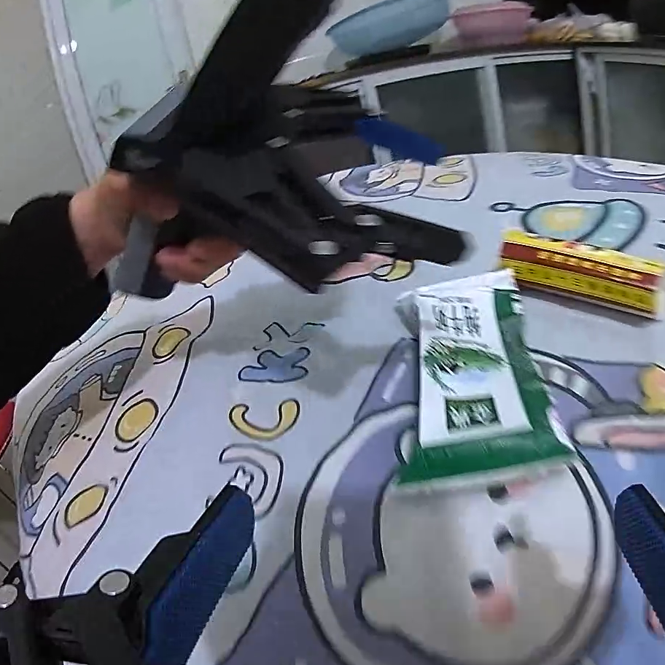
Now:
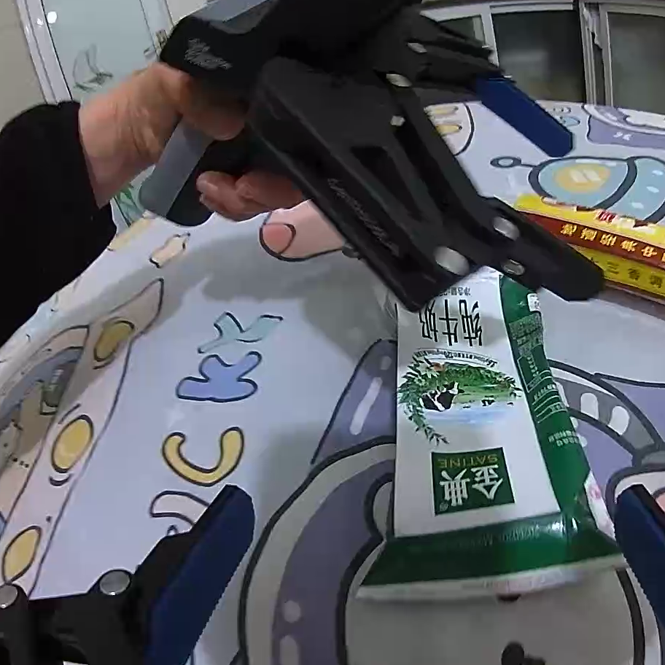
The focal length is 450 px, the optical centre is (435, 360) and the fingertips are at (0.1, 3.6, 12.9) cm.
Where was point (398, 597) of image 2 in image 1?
[420, 491]
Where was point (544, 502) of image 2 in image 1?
[522, 425]
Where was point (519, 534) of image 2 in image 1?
[505, 444]
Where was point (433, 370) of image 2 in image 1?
[445, 349]
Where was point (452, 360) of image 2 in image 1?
[458, 344]
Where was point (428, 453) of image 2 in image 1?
[442, 398]
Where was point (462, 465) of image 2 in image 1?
[466, 405]
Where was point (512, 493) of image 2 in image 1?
[500, 421]
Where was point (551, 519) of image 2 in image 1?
[527, 435]
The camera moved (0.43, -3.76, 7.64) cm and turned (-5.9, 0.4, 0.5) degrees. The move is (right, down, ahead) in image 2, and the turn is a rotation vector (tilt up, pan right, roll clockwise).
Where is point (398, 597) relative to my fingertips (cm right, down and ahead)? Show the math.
Match in image 1: (420, 491)
Lens distortion: too large to triangulate
Estimated depth ≈ 13.5 cm
Right of the camera ≈ -1.2 cm
Down from the camera ≈ 7.9 cm
From the fingertips = (right, down, depth) - fingertips = (-1.2, 7.9, 13.5) - (0.1, 3.6, 12.9) = (-1.3, 4.3, 0.6) cm
Between the fingers? no
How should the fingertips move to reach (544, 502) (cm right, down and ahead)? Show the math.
Match in image 1: (522, 425)
Lens distortion: small
Without the rotation = (522, 425) rotated by (5.9, -0.4, -0.5) degrees = (518, 377)
Shift in y = 377 - 502 = -125 px
Pixels from centre = 377 - 360 = 17 px
Depth = (focal length · move down - pixels from centre · move ahead) / shift = (450 · (-3.76) - 17 · 7.64) / (-125) = (-1692 - 129.88) / (-125) = -1821.88 / (-125) = 14.6 cm
Right of the camera ≈ 3.8 cm
Down from the camera ≈ 4.9 cm
From the fingertips = (right, down, depth) - fingertips = (3.8, 4.9, 14.6) - (0.1, 3.6, 12.9) = (3.7, 1.3, 1.7) cm
Between the fingers? maybe
